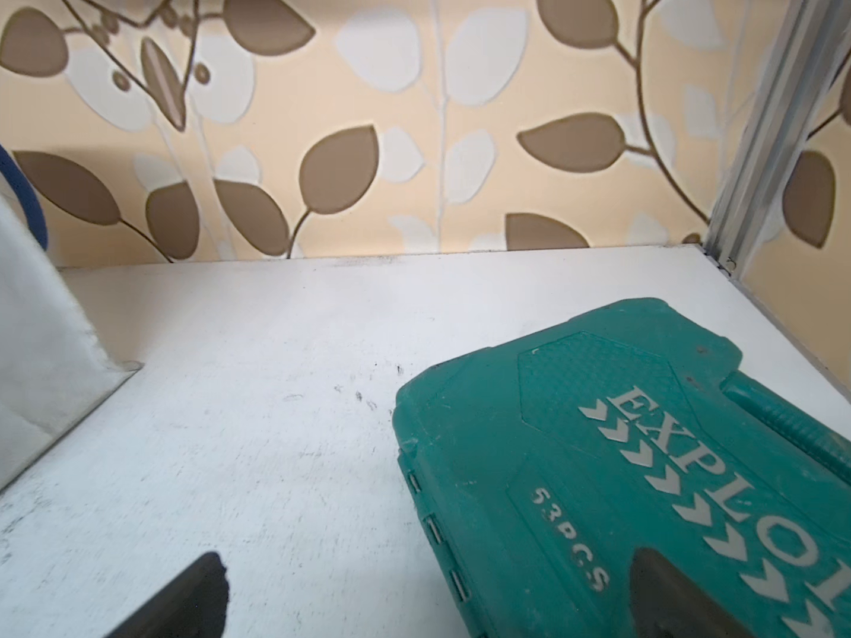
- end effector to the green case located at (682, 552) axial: 3.7 centimetres
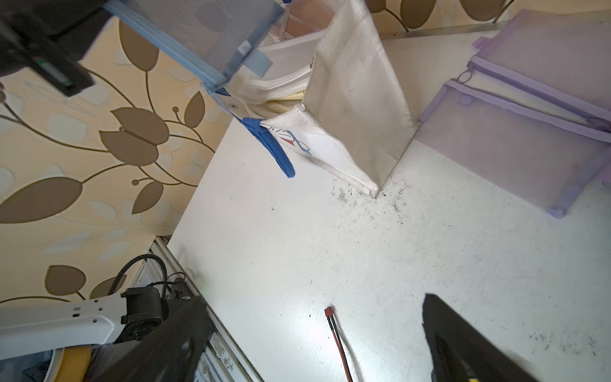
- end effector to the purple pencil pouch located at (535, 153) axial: 22.3 centimetres
